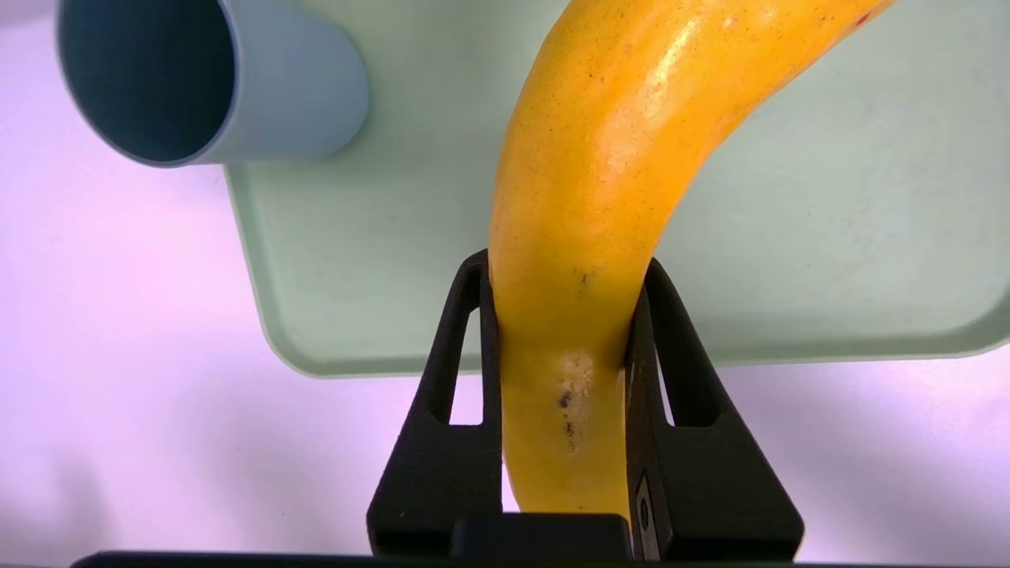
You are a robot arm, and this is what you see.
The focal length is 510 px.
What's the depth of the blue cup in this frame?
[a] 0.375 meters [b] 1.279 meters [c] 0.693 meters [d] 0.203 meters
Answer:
[d]
